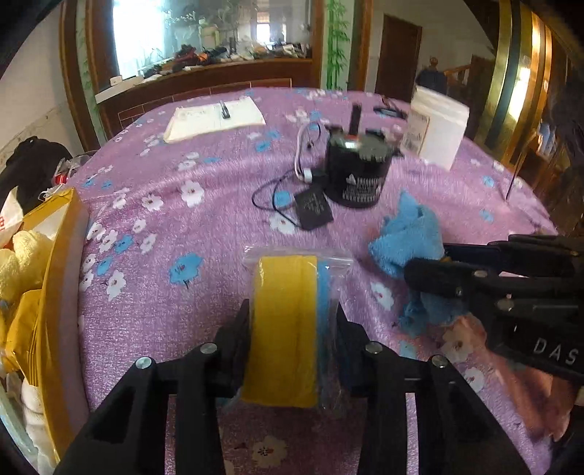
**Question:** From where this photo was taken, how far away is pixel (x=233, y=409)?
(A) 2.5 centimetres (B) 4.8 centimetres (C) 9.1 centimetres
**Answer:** (C)

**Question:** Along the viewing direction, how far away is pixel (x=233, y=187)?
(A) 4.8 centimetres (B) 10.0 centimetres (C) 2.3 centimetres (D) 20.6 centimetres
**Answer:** (D)

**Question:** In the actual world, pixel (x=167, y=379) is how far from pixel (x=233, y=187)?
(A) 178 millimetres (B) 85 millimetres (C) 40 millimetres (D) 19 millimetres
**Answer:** (A)

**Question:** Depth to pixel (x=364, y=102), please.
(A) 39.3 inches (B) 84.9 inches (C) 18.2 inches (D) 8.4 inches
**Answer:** (C)

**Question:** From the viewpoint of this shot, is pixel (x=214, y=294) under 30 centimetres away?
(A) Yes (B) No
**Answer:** (A)

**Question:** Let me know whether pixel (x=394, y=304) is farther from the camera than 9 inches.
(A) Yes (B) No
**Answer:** (B)

